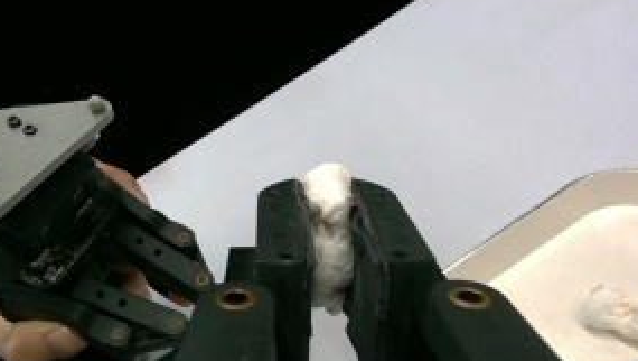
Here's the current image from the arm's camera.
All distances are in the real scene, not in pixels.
How much is the distance from pixel x=413, y=263 to pixel x=453, y=3?

Just about 480 mm.

Tell me how far into the scene the white marshmallow near x=327, y=225 sits, measured from the camera. Answer not visible if you can't see it.

Looks like 97 mm.

